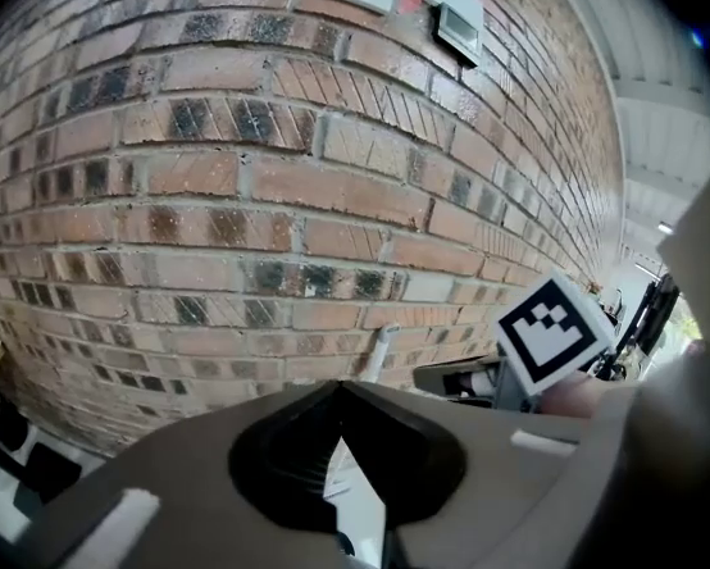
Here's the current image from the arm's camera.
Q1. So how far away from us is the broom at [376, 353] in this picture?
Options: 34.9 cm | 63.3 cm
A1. 34.9 cm

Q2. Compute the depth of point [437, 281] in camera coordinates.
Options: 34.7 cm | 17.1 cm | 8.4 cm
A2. 34.7 cm

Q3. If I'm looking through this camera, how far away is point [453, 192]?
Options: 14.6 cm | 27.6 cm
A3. 27.6 cm

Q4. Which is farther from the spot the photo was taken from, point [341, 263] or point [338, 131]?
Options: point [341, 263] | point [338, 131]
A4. point [341, 263]

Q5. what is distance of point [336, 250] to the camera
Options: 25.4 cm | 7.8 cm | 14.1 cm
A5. 25.4 cm

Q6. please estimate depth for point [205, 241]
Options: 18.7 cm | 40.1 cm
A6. 18.7 cm

